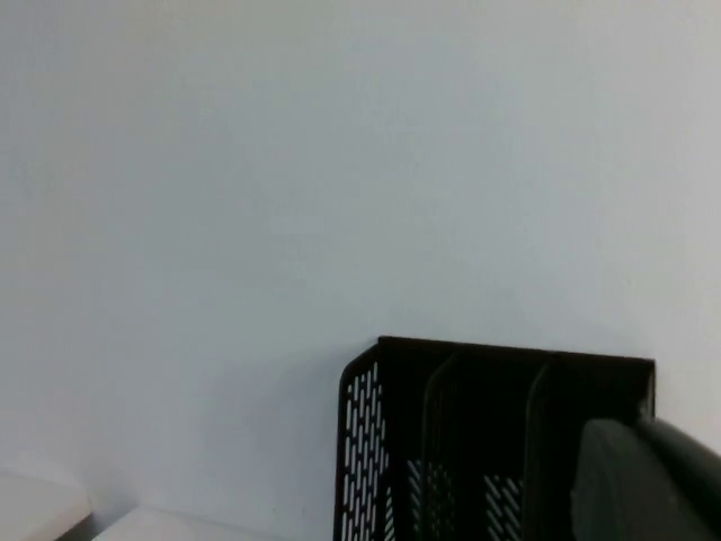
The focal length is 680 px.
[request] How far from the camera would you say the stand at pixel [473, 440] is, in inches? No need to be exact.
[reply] 25in.
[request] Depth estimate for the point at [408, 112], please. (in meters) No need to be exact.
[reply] 0.58m.
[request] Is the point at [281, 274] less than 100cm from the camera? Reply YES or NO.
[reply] YES.
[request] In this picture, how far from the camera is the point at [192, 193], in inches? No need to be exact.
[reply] 27in.
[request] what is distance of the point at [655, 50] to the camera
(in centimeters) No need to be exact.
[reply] 50cm.
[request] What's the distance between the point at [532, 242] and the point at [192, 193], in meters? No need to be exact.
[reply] 0.34m.
